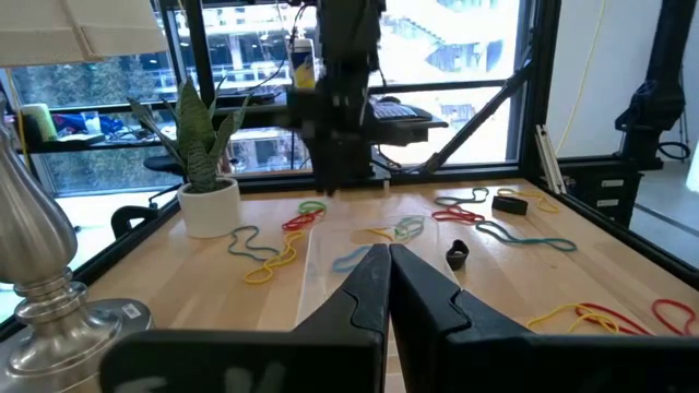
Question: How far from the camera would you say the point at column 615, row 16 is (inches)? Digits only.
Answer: 32.3

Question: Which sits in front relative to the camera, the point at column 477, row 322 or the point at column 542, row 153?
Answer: point at column 477, row 322

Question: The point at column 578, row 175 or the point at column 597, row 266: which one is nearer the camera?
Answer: point at column 597, row 266

